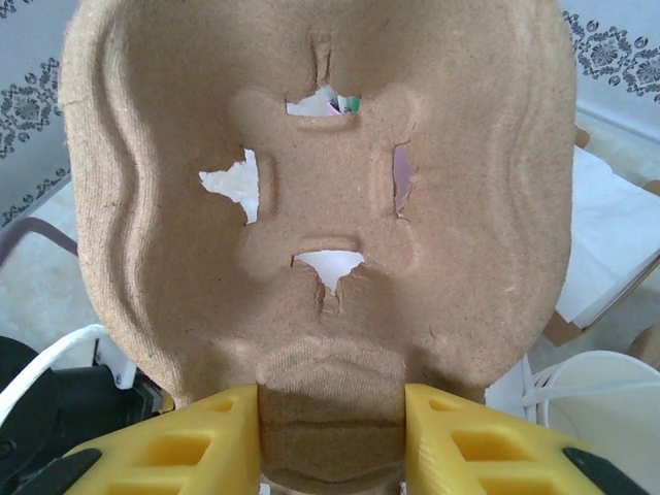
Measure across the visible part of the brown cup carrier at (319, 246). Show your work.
Actual size ≈ 10.2 cm
Edge pixels: (79, 246), (568, 246)
Apparent size = 568 - 79 = 489 px
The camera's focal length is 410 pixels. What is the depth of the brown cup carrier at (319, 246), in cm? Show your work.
Depth = focal length · actual size / apparent size = 410 · 10.2 / 489 = 8.6 cm
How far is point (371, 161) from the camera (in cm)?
11.2
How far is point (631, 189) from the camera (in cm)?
46.8
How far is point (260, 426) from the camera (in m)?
0.087
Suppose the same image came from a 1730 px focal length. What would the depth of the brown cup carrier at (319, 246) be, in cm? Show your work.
Depth = focal length · actual size / apparent size = 1730 · 10.2 / 489 = 36.1 cm
